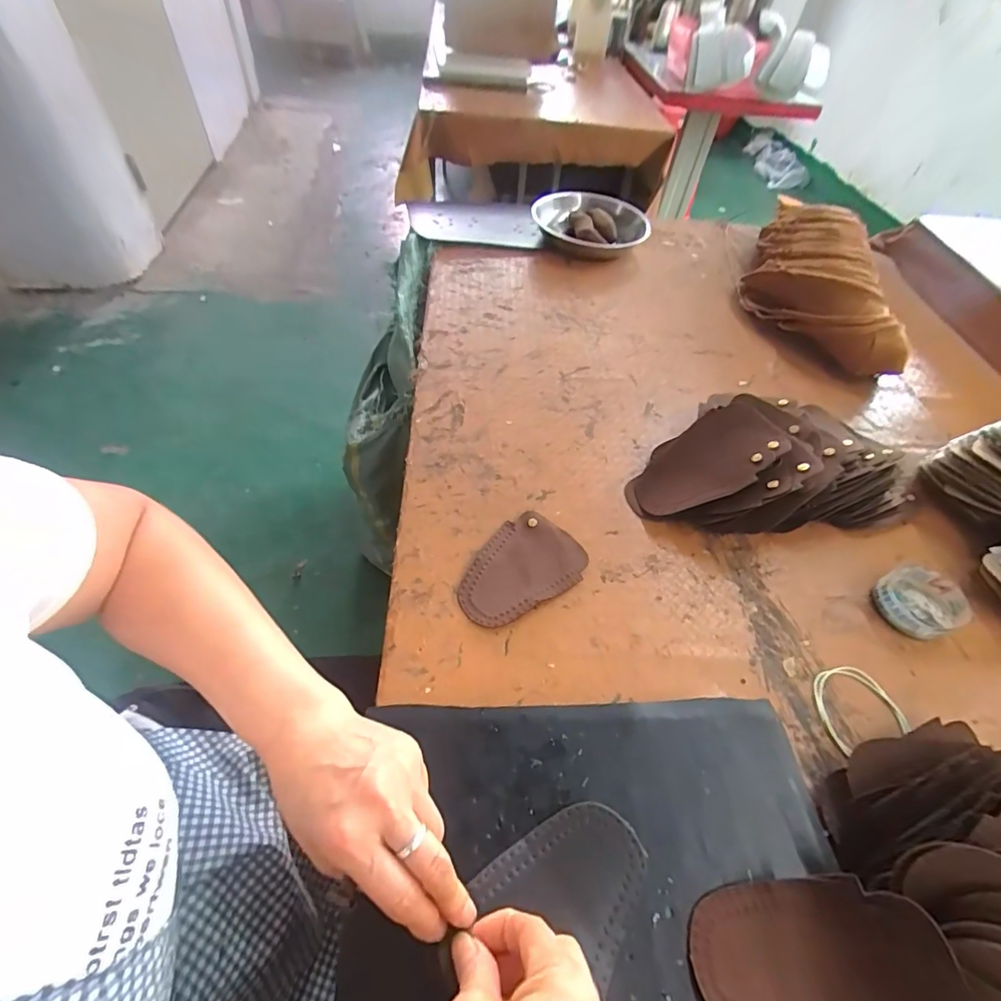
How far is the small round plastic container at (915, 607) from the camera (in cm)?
44.5
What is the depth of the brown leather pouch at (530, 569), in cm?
43.7
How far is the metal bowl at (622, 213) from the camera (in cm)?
84.9
